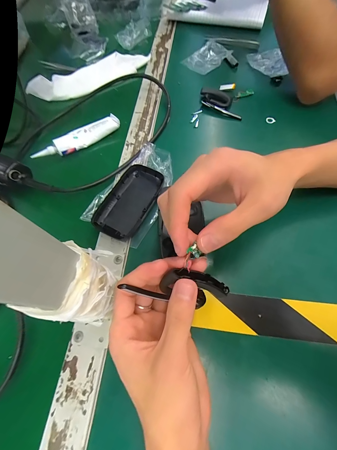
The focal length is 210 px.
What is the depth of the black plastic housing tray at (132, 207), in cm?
28.0
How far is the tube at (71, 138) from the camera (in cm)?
33.7
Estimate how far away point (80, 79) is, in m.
0.397
